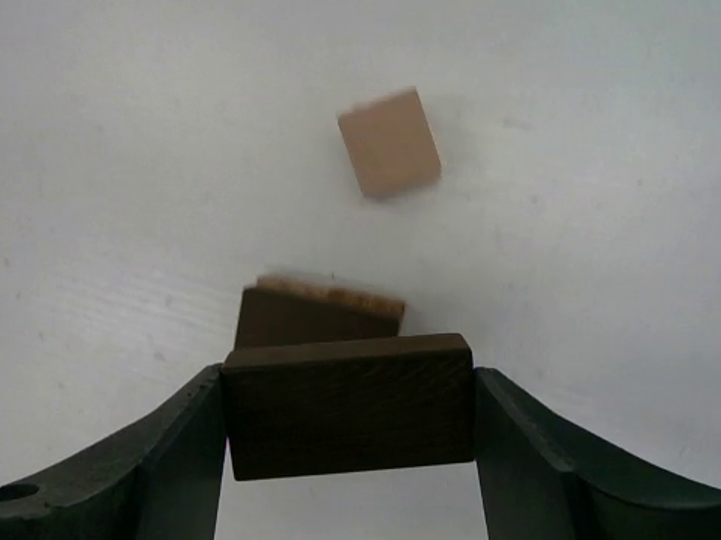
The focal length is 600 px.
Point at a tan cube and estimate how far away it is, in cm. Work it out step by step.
Pixel: (388, 138)
Edge pixels: (376, 102), (405, 189)
Apparent size = sqrt((405 - 376)**2 + (189 - 102)**2) = 92 px
True size ~ 3.2 cm
Distance from the camera = focal length * true size / apparent size = 600 * 3.2 / 92 = 20.9 cm
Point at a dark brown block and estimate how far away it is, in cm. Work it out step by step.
Pixel: (382, 401)
Edge pixels: (344, 343), (354, 469)
Apparent size = sqrt((354 - 344)**2 + (469 - 343)**2) = 126 px
True size ~ 3.1 cm
Distance from the camera = focal length * true size / apparent size = 600 * 3.1 / 126 = 14.8 cm
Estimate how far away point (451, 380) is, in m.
0.14
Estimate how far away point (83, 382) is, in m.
0.26
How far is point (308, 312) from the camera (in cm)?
21.5
